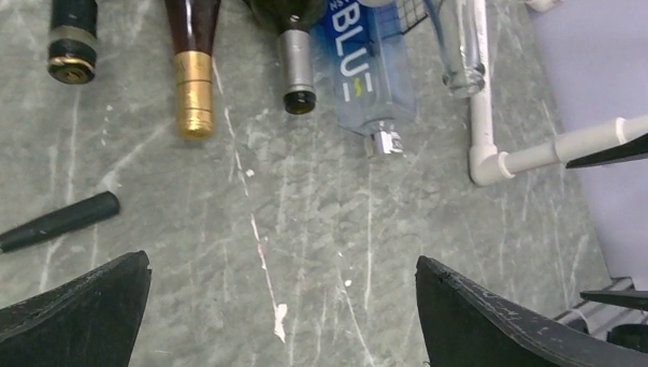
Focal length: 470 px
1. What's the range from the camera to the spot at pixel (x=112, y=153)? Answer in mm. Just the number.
352
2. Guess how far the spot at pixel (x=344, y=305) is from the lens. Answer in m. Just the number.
0.440
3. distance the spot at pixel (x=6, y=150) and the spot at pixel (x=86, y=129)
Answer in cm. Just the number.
5.6
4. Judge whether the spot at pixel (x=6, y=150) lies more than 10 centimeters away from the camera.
yep
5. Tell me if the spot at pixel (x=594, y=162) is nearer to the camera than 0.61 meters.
yep
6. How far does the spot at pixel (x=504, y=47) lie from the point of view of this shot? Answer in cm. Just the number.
73.1
